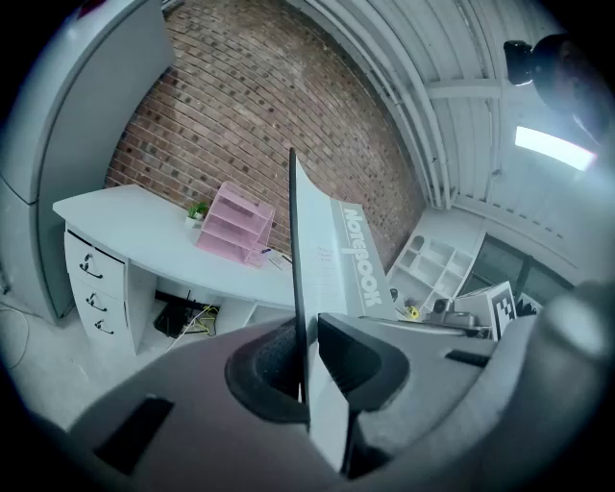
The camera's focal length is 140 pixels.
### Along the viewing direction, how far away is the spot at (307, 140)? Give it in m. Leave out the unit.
0.897

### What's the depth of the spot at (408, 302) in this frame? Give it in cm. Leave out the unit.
176.6

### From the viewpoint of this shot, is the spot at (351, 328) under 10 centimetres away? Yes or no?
Yes.

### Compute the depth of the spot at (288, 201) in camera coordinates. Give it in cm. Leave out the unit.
103.2

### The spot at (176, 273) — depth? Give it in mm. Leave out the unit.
357

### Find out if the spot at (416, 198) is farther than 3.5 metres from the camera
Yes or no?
No.

